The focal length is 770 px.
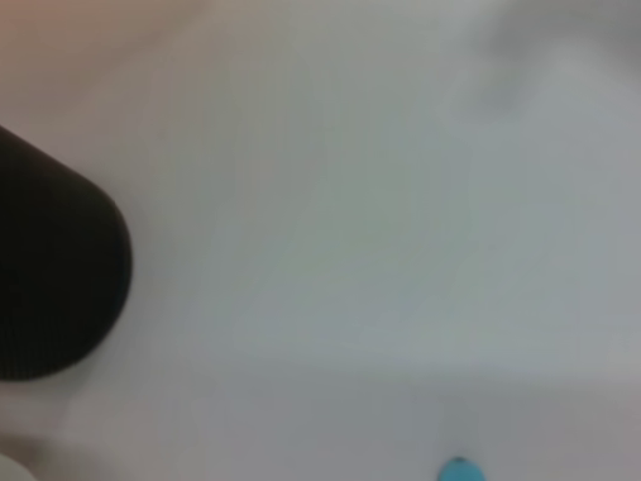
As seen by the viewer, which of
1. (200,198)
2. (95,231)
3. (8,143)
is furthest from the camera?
(200,198)

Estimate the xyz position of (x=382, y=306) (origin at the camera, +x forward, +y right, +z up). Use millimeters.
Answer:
(264, 21, -23)

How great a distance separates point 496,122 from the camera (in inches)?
10.69

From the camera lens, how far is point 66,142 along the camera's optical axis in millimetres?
295

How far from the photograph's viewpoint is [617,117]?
10.46 inches

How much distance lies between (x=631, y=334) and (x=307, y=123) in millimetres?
131

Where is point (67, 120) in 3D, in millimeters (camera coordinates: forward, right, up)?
(297, -98, 46)

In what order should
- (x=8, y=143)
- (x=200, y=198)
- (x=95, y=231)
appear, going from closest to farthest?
(x=8, y=143)
(x=95, y=231)
(x=200, y=198)

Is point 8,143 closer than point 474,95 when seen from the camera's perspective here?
Yes

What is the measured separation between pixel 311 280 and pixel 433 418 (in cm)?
6.1

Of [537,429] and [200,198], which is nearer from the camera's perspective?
[537,429]

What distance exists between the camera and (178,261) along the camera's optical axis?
10.97 inches

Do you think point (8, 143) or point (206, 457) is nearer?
point (8, 143)

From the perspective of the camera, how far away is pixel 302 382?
0.26 meters

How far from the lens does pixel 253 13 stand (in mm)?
295

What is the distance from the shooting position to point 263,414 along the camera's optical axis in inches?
10.33

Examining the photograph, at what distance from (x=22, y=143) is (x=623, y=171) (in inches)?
7.51

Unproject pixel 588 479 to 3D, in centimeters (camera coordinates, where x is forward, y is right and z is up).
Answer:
(24.4, 8.3, -7.4)

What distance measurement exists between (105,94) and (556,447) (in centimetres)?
20.5

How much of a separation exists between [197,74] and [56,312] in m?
0.11

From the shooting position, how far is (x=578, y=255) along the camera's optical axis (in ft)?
0.85

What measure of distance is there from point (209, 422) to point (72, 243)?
0.08 metres

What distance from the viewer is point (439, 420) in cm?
25.4
